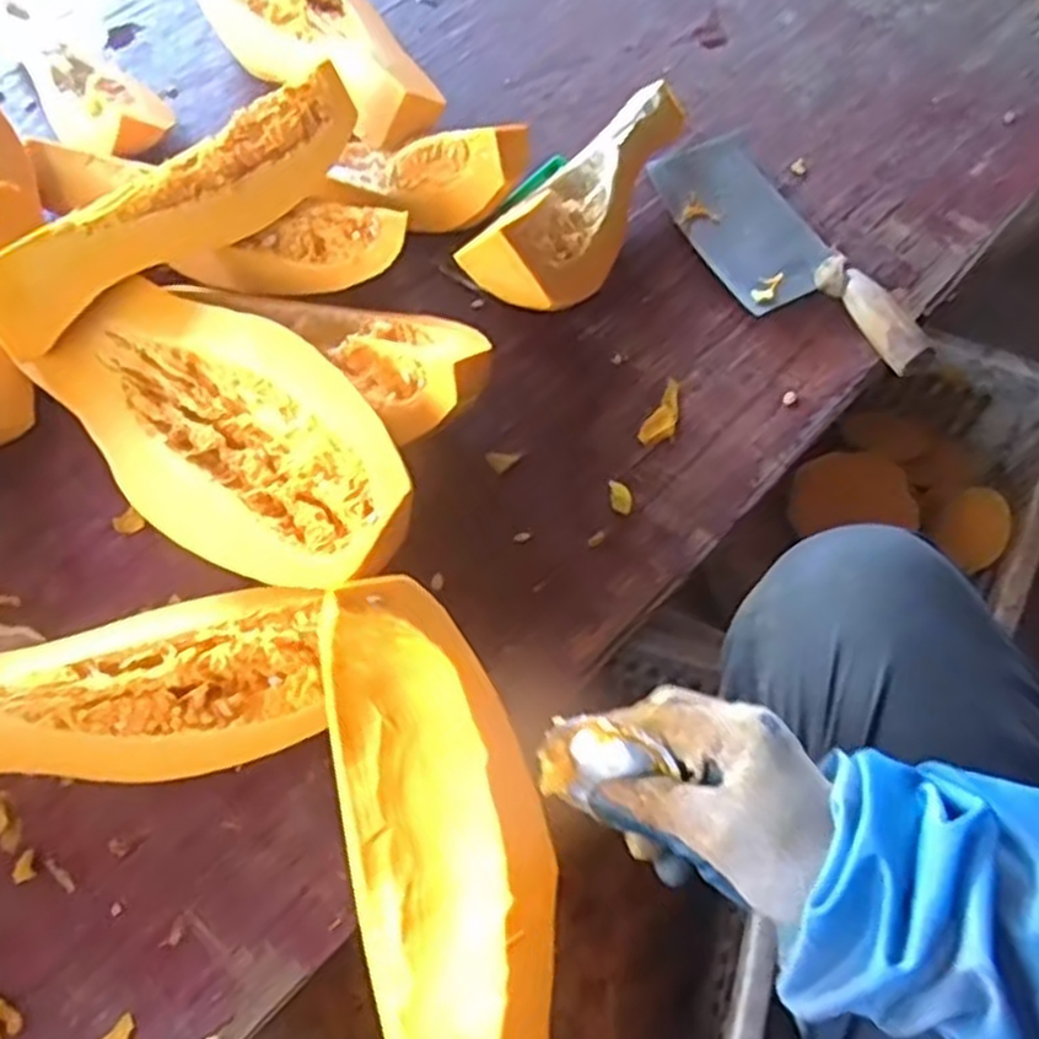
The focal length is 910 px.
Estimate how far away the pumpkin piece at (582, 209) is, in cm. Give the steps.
Endpoints: (479, 289), (683, 108)
Physical span ≈ 21.2 cm
Span in pixels = √((683 − 479)² + (289 − 108)²) = 273 px
Distance = focal length × physical span / span in pixels = 910 × 21.2 / 273 = 70.7 cm
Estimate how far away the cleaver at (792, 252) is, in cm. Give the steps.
Endpoints: (684, 148), (899, 376)
Physical span ≈ 24.5 cm
Span in pixels = √((899 − 684)² + (376 − 148)²) = 313 px
Distance = focal length × physical span / span in pixels = 910 × 24.5 / 313 = 71.2 cm
